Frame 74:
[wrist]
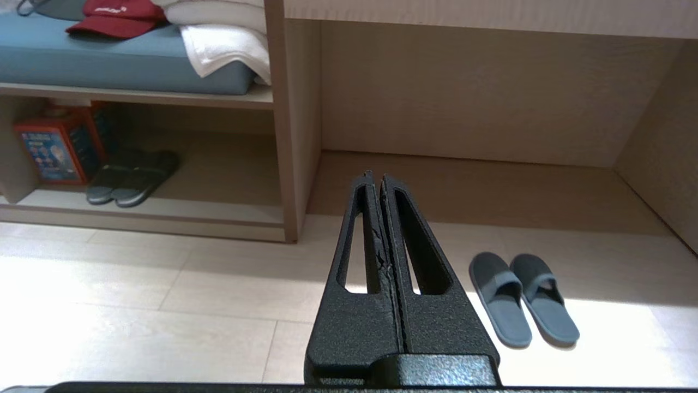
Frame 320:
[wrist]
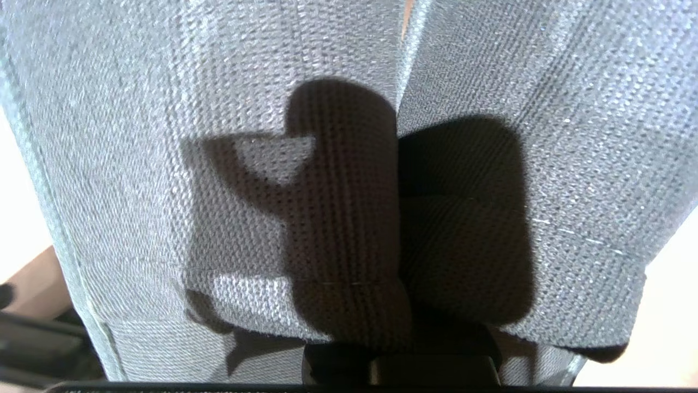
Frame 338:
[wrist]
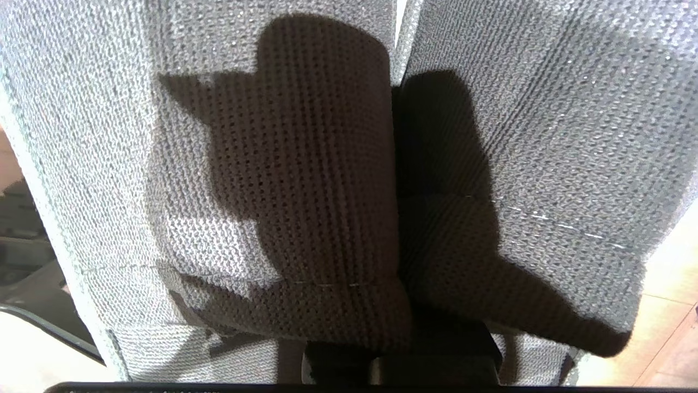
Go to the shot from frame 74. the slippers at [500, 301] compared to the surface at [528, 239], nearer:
the slippers at [500, 301]
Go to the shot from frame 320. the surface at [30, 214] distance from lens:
54.0 cm
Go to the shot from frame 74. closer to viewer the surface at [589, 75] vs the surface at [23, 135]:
the surface at [23, 135]
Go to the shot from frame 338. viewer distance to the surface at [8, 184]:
44.5 cm
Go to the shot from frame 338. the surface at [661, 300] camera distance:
50.8 cm
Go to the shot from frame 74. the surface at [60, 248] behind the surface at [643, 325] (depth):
12.8 cm
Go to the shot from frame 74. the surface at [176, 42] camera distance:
78.1 cm
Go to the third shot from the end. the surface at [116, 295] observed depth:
86.7 cm
